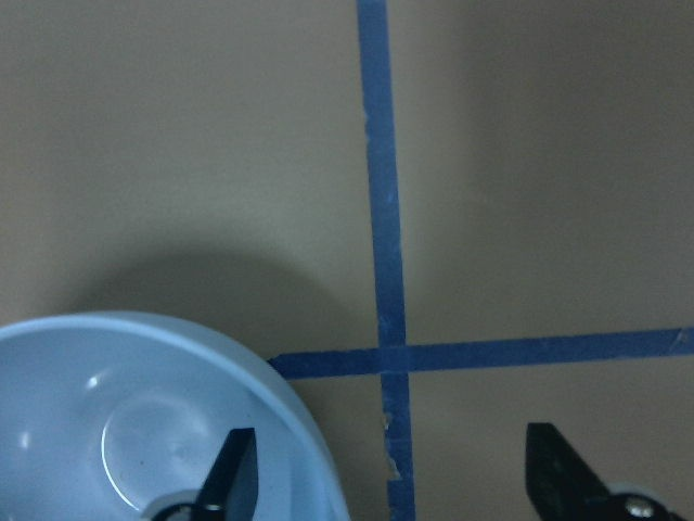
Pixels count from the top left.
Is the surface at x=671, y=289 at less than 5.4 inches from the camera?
no
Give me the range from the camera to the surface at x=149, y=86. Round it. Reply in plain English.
Its depth is about 7 inches.
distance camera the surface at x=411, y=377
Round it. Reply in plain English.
Depth: 7 inches.
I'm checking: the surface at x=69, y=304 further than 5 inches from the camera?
yes
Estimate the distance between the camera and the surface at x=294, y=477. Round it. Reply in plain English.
About 7 inches.
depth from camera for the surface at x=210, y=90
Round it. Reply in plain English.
It's 7 inches away.
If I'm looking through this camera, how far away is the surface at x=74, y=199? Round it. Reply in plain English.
About 7 inches from the camera.
